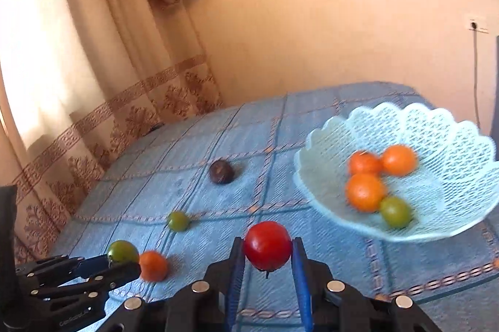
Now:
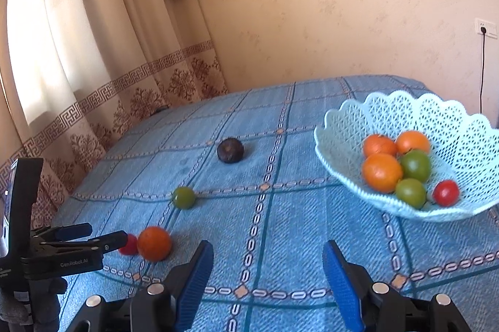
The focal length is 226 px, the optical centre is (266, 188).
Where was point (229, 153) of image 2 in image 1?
[219, 174]
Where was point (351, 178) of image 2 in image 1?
[332, 200]
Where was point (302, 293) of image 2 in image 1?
[287, 312]
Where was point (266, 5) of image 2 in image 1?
[255, 16]
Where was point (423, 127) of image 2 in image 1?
[410, 138]
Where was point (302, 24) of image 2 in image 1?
[292, 33]
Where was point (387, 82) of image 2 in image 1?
[378, 89]
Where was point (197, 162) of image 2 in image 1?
[190, 183]
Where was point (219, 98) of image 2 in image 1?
[213, 114]
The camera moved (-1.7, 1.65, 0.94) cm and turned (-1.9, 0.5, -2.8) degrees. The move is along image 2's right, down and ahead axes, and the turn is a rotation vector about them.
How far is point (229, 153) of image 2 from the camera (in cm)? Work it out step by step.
In image 1: (219, 174)
Lens distortion: small
Corrected for the turn = (219, 174) rotated by (1.9, -0.5, 2.8) degrees = (218, 164)
Shift in x = 218 - 229 = -11 px
Pixels from centre = 218 - 266 = -48 px
Depth = (focal length · move right - pixels from centre · move ahead) / shift = (226 · (-1.7) - (-48) · 0.94) / (-11) = (-384.2 - (-45.12)) / (-11) = -339.08 / (-11) = 30.8 cm
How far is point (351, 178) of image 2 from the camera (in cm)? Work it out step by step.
In image 1: (332, 200)
Lens distortion: small
Corrected for the turn = (332, 200) rotated by (1.9, -0.5, 2.8) degrees = (329, 196)
Shift in x = 329 - 351 = -22 px
Pixels from centre = 329 - 266 = 63 px
Depth = (focal length · move right - pixels from centre · move ahead) / shift = (226 · (-1.7) - 63 · 0.94) / (-22) = (-384.2 - 59.22) / (-22) = -443.42 / (-22) = 20.2 cm
